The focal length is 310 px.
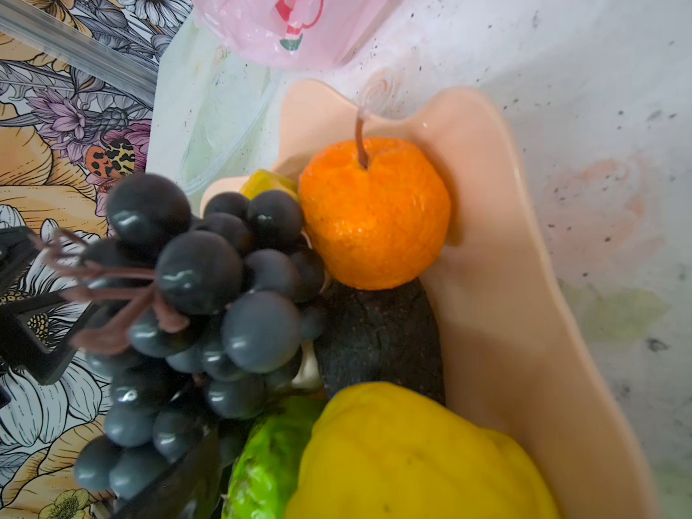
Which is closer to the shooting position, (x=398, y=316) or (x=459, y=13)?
(x=398, y=316)

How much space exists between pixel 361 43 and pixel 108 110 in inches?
23.85

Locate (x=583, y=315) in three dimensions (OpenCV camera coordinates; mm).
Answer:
(92, 20, 111)

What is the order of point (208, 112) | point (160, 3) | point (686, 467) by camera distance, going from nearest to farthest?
point (686, 467) → point (208, 112) → point (160, 3)

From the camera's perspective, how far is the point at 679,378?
0.09 m

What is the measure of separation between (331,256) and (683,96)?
0.14m

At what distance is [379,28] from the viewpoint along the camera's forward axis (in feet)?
0.70

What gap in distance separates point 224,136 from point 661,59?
379 millimetres

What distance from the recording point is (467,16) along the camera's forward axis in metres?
0.17

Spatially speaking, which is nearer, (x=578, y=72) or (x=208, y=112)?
(x=578, y=72)

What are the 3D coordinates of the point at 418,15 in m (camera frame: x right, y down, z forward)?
(0.045, -0.139, 0.192)

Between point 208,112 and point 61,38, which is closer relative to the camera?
point 208,112

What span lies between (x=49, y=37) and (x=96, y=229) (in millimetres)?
295

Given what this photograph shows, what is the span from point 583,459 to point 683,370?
5.8cm

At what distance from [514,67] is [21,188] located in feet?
2.28

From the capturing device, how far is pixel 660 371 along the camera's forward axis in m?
0.09

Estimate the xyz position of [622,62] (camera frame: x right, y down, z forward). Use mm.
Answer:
(108, -72, 114)

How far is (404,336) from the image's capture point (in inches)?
4.19

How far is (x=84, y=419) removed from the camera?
54.6cm

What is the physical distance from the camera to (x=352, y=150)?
0.352 ft

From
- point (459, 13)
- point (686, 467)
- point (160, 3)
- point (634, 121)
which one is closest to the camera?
point (686, 467)

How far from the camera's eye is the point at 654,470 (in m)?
0.09

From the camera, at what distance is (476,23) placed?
6.39 inches
